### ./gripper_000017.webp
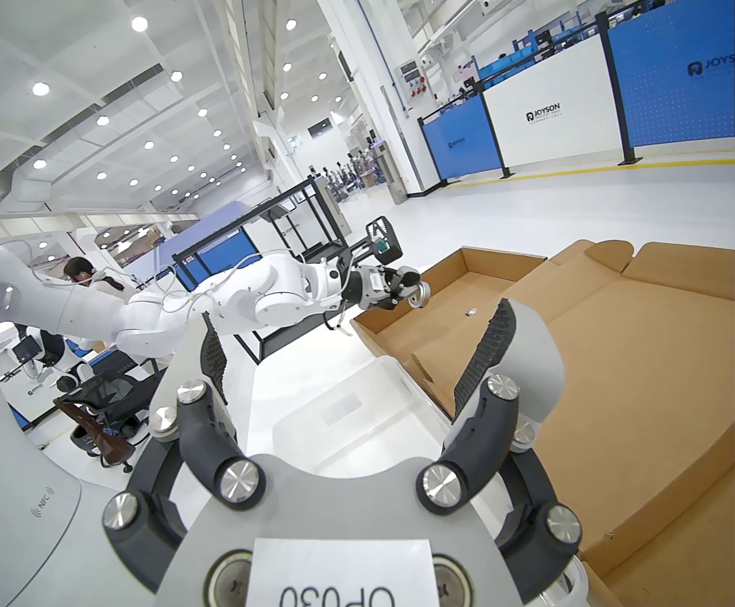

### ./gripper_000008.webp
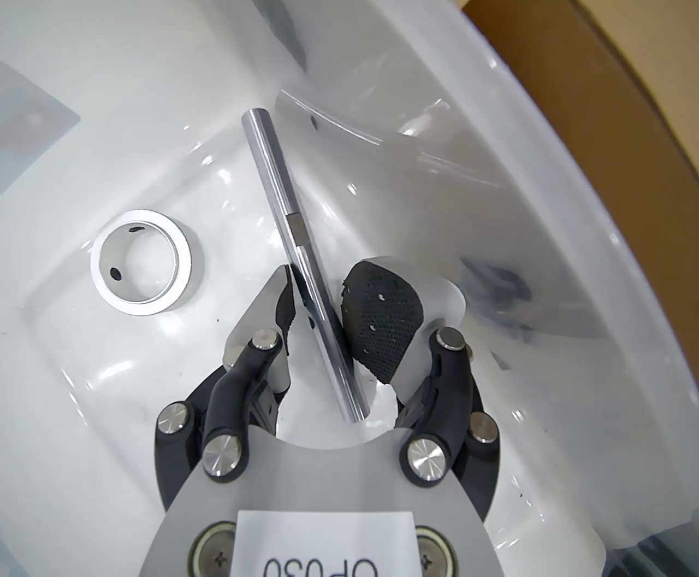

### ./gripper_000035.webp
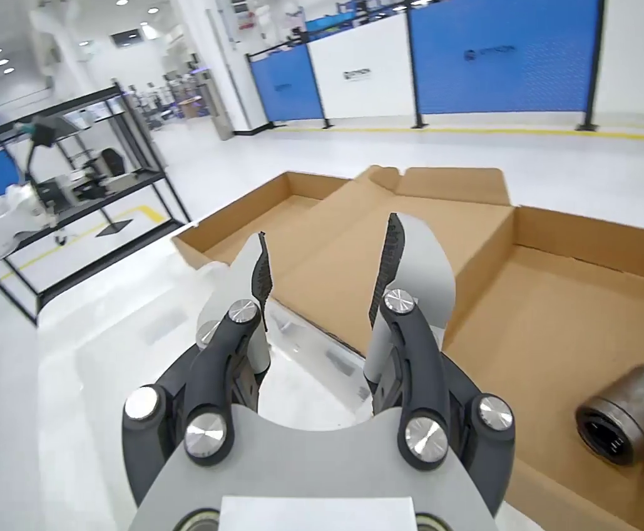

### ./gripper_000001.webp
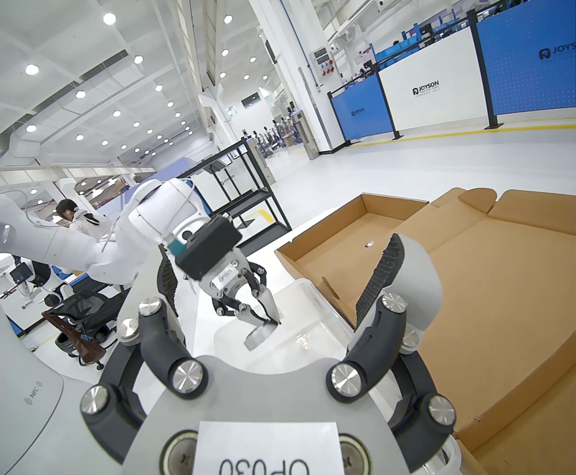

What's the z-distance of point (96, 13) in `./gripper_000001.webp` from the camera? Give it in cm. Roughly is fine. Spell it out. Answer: two hundred forty centimetres
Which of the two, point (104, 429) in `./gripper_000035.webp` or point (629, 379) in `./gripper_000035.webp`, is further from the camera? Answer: point (104, 429) in `./gripper_000035.webp`
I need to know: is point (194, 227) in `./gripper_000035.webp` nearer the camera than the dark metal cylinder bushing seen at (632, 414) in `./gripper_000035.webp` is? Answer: no
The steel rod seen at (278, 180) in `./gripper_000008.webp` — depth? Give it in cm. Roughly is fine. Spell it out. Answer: eleven centimetres
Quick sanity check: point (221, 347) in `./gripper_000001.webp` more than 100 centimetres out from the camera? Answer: no
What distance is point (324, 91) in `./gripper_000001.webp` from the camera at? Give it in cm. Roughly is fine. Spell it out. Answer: four hundred centimetres
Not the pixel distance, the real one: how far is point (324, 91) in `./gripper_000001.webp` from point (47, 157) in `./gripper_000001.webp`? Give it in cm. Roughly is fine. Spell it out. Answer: five hundred eighty-four centimetres
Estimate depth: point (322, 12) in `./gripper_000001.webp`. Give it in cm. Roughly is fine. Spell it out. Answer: four hundred forty-six centimetres
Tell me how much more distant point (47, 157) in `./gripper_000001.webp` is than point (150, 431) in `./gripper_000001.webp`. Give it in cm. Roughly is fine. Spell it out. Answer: four hundred thirty-five centimetres
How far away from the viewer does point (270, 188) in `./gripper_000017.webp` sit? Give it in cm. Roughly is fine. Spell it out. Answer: five hundred twenty centimetres
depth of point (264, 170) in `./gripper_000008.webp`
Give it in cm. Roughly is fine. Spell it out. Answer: eleven centimetres
